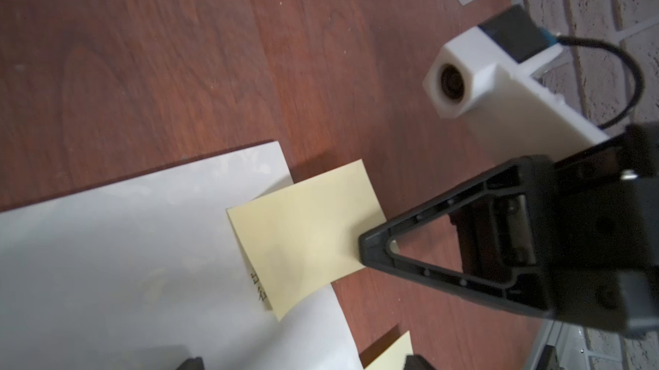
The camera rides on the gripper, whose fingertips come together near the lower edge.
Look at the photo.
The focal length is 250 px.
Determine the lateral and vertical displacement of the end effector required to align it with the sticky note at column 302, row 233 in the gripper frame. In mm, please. left by 3 millimetres; up by 23 millimetres
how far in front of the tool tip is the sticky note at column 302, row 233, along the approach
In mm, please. 50 millimetres
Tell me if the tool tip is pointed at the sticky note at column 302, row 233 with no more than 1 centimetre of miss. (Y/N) N
